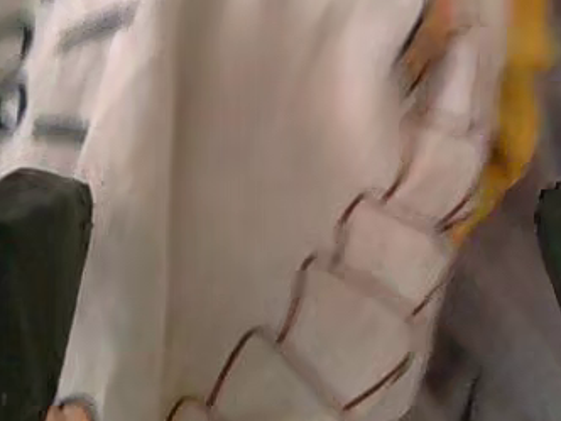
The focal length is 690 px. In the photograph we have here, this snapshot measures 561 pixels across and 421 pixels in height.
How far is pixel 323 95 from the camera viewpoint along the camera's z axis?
0.394 ft

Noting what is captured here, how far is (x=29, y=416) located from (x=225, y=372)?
4.5cm

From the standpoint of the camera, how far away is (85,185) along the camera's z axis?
0.103 metres

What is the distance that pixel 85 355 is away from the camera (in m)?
0.108

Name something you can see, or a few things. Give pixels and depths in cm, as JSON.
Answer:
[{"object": "patterned fabric", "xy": [281, 95], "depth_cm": 12.1}]

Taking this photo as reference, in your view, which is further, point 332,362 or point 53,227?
point 332,362

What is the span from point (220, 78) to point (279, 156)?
1.7 centimetres

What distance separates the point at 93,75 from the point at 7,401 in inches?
2.38

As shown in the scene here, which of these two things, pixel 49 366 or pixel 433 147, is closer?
pixel 49 366

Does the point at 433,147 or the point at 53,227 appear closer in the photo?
the point at 53,227

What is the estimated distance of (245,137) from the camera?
0.120 metres

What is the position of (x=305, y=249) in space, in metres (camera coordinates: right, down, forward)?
(0.004, 0.007, 0.123)

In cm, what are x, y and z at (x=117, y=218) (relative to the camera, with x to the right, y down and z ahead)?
(-2.6, 0.1, 10.9)

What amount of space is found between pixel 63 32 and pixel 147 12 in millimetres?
19

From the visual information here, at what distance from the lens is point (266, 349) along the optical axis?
12.4 centimetres

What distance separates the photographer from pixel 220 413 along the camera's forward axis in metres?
0.122

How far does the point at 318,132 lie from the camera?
121 mm

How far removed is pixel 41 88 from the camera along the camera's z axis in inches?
4.75
